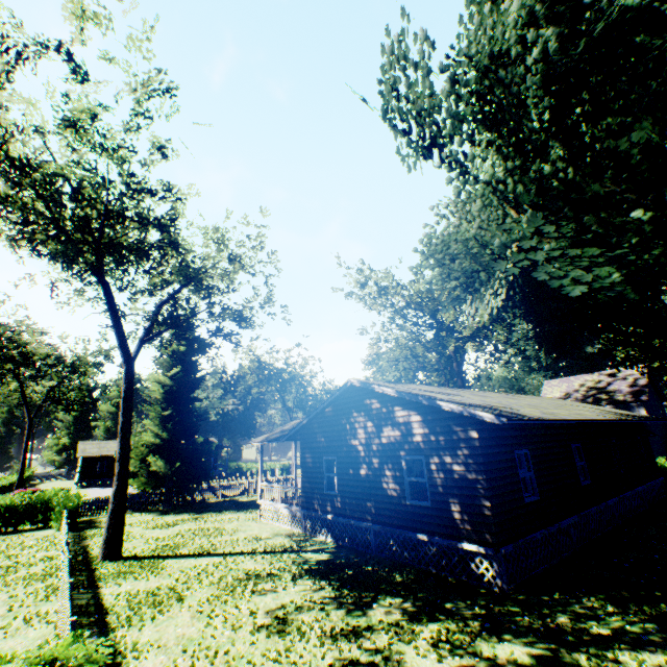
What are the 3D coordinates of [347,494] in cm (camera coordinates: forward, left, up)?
(1430, -60, -691)

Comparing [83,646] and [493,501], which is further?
[493,501]

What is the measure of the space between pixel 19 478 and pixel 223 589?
3893 cm

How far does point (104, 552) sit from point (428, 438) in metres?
13.9

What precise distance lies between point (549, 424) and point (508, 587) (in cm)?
674

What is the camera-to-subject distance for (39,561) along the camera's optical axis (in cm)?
1421

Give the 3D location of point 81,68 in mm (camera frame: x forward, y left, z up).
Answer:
(11344, 8561, 9022)

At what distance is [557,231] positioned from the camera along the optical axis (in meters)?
14.9

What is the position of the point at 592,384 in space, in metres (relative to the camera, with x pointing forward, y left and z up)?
(42.47, -32.98, -6.44)

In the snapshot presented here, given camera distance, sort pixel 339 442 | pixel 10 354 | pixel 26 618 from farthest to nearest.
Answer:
pixel 10 354 > pixel 339 442 > pixel 26 618

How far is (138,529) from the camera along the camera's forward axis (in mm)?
19188

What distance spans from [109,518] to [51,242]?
47.6ft

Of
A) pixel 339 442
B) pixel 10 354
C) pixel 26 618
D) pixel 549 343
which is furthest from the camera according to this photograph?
pixel 10 354

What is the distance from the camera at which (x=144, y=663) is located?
6828 millimetres

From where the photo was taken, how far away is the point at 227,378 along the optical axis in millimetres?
77875

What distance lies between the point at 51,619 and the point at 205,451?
58.8 ft

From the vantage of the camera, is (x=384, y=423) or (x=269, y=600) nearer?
(x=269, y=600)

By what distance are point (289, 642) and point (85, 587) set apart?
812 centimetres

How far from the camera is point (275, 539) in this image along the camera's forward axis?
15.6 meters

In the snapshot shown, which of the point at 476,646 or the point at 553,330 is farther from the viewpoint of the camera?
the point at 553,330

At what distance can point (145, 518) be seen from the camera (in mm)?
22578

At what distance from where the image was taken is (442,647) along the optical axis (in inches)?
268

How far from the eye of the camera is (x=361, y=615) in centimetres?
827
